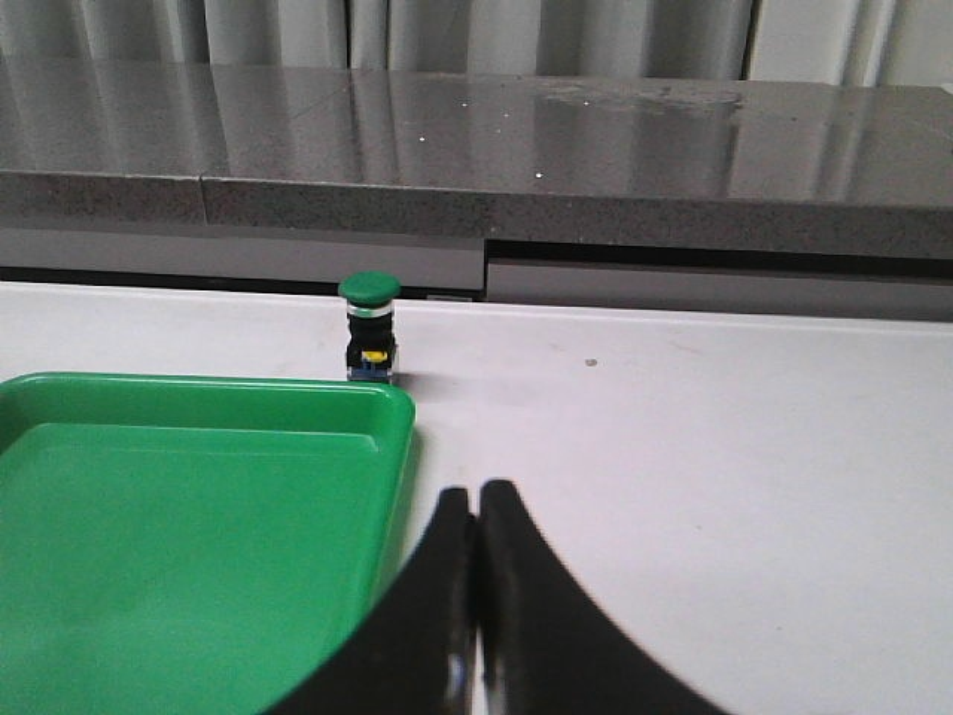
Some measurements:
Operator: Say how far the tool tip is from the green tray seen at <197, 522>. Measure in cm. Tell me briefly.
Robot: I estimate 30.0cm.
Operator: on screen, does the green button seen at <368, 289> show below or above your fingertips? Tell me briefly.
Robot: In the 2D image, the green button seen at <368, 289> is above the fingertips.
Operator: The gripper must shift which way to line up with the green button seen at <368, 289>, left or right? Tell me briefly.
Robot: Confirmed: left.
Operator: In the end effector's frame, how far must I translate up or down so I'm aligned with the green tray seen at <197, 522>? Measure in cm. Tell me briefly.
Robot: You'd move 14.6cm down.
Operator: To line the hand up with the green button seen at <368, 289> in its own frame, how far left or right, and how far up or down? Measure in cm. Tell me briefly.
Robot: It's 6.8cm left and 5.6cm down in the gripper's frame.
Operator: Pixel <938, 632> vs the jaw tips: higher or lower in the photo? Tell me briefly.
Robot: Pixel <938, 632> is lower in the photo.
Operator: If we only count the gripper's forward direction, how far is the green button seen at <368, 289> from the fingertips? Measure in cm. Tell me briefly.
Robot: 32.9cm forward.
